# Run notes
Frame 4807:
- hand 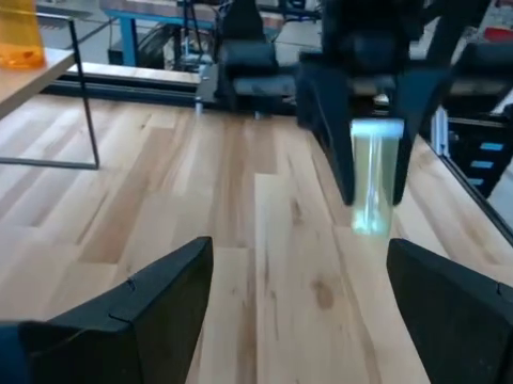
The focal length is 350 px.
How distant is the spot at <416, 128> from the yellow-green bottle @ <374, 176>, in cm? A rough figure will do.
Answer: 4
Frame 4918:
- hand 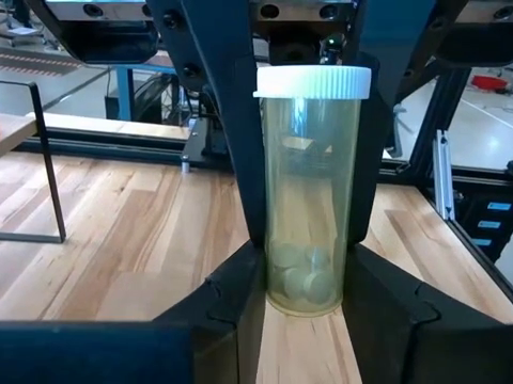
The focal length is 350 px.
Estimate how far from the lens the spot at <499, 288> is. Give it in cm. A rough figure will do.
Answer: 40
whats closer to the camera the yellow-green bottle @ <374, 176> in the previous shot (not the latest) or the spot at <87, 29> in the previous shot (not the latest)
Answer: yellow-green bottle @ <374, 176> in the previous shot (not the latest)
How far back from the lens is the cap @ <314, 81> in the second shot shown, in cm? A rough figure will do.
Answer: 7
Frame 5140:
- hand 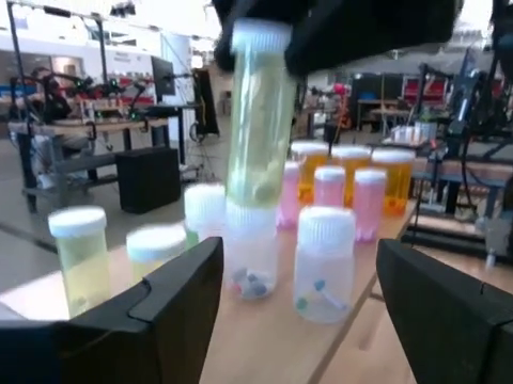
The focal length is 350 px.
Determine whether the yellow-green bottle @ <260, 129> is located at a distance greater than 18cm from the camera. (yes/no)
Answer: no
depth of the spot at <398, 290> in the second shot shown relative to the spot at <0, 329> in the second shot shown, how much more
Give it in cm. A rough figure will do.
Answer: 3
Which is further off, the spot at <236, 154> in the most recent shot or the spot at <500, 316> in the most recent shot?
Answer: spot at <236, 154> in the most recent shot
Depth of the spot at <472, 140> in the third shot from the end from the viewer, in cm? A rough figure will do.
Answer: 67
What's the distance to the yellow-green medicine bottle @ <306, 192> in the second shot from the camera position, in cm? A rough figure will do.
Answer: 8
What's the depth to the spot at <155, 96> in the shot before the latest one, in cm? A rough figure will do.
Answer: 225
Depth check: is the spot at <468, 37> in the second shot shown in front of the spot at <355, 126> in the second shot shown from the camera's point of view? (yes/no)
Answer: no
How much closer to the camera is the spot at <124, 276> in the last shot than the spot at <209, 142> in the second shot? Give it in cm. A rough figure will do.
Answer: 35
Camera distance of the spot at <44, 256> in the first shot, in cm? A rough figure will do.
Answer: 34
